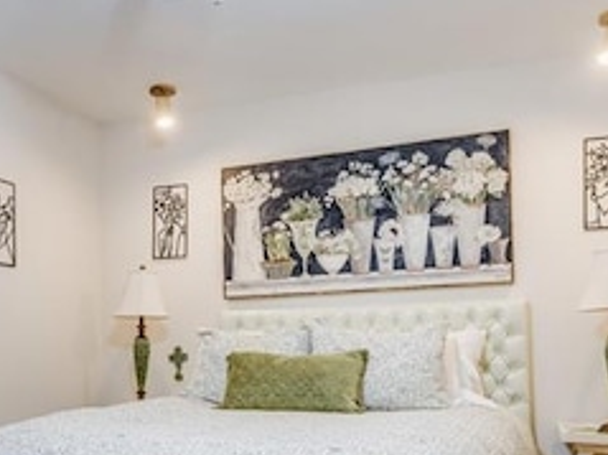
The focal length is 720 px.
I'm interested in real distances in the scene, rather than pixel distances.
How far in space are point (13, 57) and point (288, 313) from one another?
1.92 meters

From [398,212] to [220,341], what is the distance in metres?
1.16

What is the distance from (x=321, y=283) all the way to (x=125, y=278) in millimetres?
1274

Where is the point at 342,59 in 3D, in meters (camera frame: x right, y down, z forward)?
(0.15, -0.78, 3.76)

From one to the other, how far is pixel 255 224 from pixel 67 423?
2027 mm

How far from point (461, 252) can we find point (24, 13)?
7.72 ft

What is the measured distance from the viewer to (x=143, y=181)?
4460 mm

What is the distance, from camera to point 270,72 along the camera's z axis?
3857mm

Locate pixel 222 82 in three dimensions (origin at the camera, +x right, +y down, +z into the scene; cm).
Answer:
(-46, -74, 395)

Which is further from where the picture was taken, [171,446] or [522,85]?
[522,85]

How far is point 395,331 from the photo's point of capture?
141 inches

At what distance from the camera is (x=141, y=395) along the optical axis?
403cm

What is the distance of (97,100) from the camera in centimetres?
414

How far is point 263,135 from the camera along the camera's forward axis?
4.26 meters

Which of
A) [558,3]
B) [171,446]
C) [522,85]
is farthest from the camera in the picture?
[522,85]

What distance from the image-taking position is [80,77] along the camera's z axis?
3.78 m

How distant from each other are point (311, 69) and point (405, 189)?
0.78 meters

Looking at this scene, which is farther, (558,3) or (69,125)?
(69,125)

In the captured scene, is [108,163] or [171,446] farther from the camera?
[108,163]

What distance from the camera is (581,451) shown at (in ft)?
10.4

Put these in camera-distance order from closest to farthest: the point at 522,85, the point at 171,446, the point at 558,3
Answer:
the point at 171,446, the point at 558,3, the point at 522,85

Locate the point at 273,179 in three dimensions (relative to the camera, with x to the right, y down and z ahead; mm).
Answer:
(-199, -249, 4169)

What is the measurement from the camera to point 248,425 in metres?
2.47
